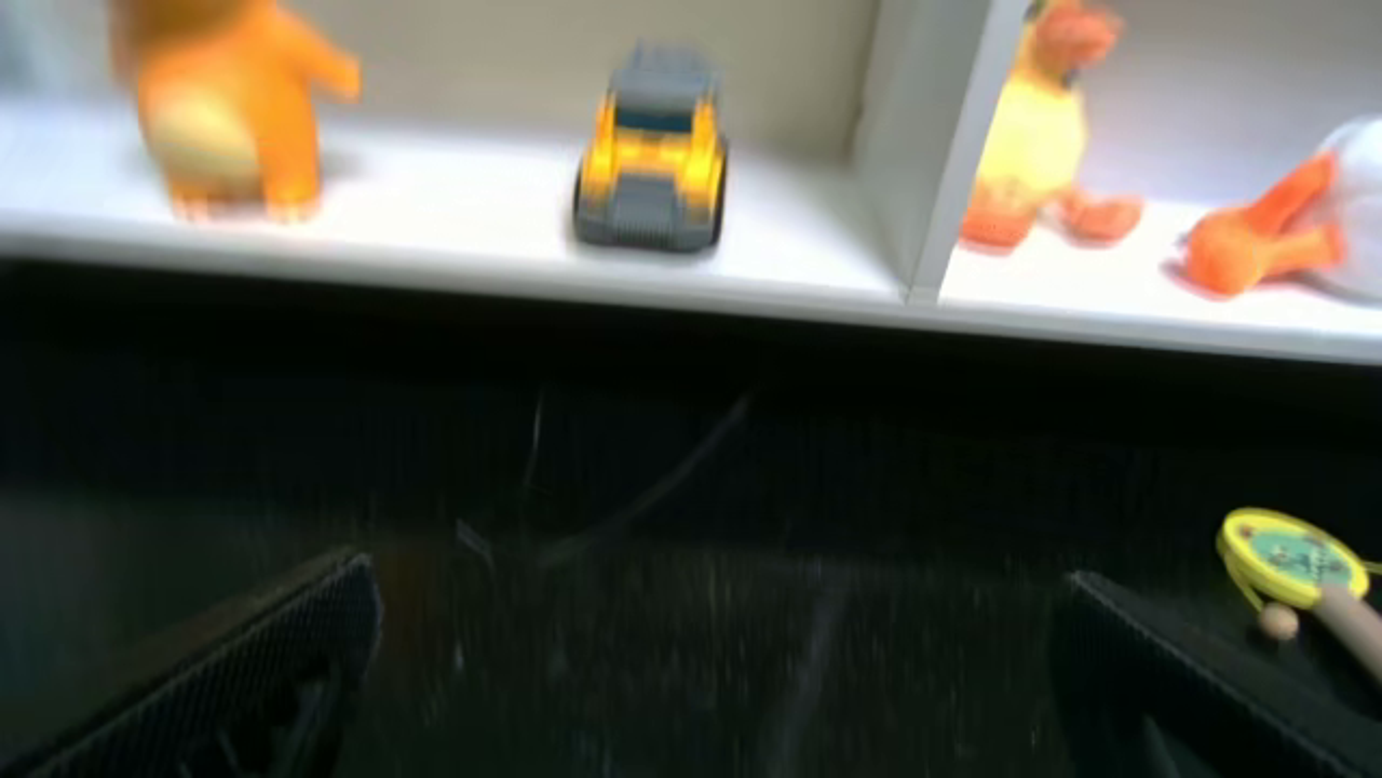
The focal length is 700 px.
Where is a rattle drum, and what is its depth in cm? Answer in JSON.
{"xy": [1292, 569], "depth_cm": 30.4}
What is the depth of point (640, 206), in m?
0.298
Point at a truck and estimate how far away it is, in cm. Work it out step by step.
Location: (653, 171)
Edges: (590, 142), (725, 156)
Size in pixels = √((725 - 590)² + (156 - 142)²) = 136 px
Physical size ≈ 5.9 cm
Depth = focal length · physical size / size in pixels = 700 · 5.9 / 136 = 30.4 cm
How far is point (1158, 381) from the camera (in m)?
0.434
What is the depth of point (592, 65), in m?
0.431
